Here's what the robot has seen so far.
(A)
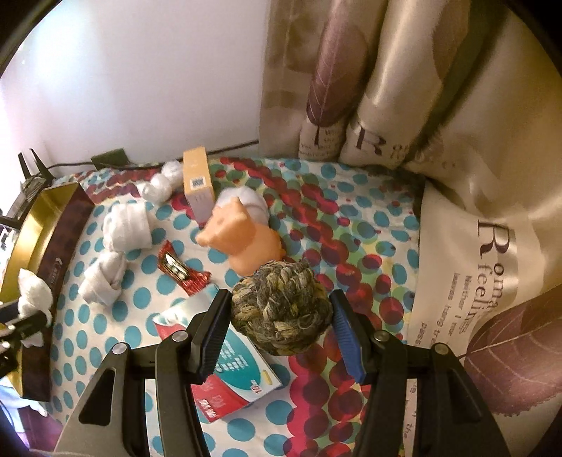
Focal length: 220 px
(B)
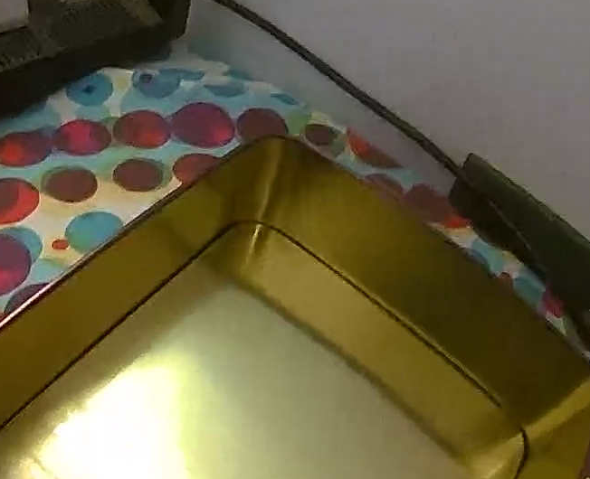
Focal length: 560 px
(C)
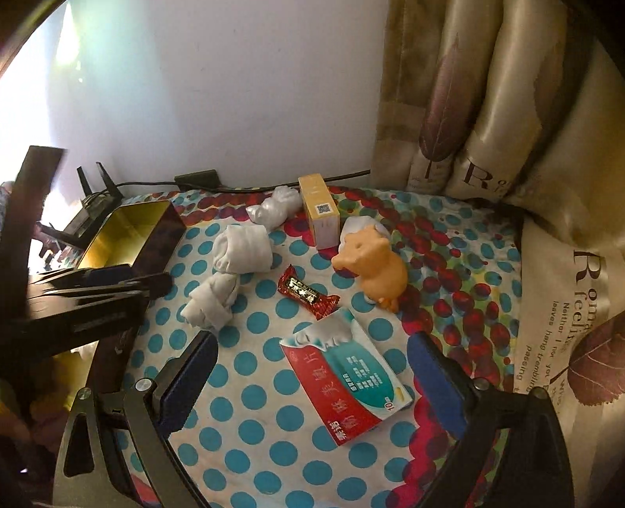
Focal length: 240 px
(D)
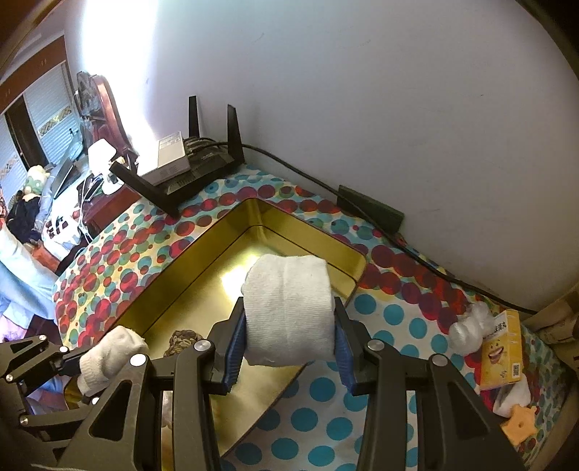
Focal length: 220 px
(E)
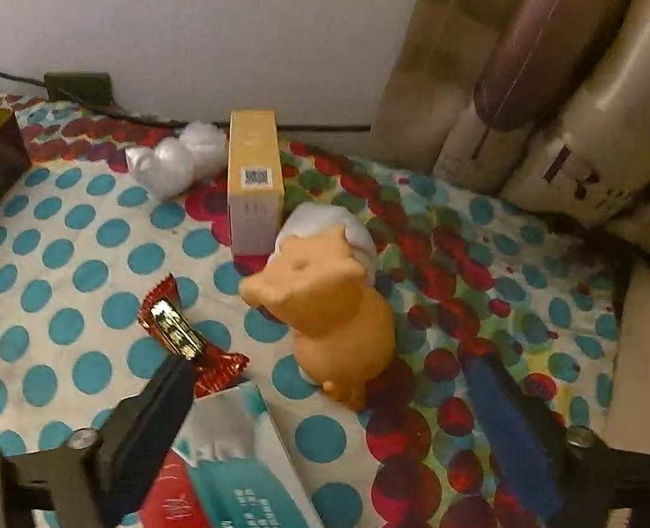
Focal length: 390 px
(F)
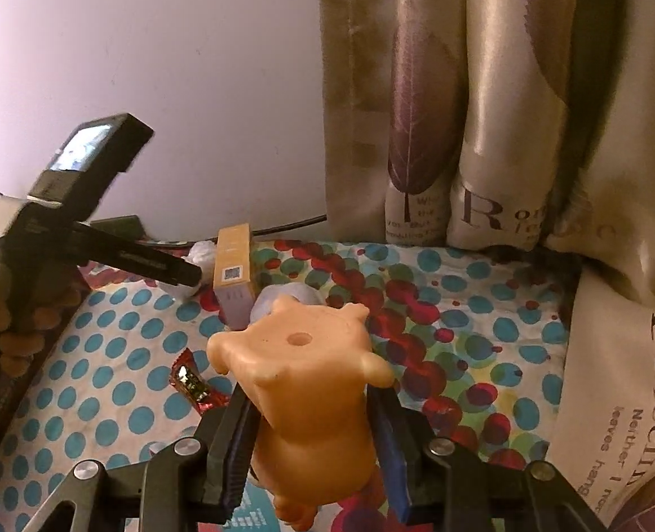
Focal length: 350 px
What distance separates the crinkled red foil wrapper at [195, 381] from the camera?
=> ~22.2 cm
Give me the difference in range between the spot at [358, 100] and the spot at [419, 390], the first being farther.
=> ~4.4 cm
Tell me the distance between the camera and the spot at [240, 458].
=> ~7.3 cm
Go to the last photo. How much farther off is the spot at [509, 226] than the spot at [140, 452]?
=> ~5.3 cm
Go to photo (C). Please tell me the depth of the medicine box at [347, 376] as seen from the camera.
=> ~17.5 cm
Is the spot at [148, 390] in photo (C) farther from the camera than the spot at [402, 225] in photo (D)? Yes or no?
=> no
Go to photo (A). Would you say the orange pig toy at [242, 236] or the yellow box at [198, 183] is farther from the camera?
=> the yellow box
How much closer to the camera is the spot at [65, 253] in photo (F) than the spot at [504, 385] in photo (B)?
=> 4.2 cm
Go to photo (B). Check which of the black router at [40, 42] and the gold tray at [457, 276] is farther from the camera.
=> the black router
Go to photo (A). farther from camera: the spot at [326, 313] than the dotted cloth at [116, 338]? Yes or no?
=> no
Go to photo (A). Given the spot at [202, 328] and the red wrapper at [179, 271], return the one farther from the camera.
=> the red wrapper at [179, 271]
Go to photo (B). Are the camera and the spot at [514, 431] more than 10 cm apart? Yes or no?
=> yes
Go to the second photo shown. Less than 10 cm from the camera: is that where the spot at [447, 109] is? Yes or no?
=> no
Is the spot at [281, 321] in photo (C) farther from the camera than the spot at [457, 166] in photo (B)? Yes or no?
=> no
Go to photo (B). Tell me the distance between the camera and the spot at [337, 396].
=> ~19.4 cm
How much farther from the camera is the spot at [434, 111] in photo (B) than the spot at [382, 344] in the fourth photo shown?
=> 20.9 cm
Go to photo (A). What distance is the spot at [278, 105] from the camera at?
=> ~23.9 cm
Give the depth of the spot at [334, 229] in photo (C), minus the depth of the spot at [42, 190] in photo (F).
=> 9.8 cm
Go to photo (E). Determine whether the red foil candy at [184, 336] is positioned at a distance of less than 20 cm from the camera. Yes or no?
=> yes
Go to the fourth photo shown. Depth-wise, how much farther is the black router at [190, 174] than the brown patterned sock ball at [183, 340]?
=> ~16.2 cm
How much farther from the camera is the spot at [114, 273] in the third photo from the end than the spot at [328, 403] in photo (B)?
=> 6.0 cm
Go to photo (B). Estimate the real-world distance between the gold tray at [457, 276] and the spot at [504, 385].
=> ~4.9 cm
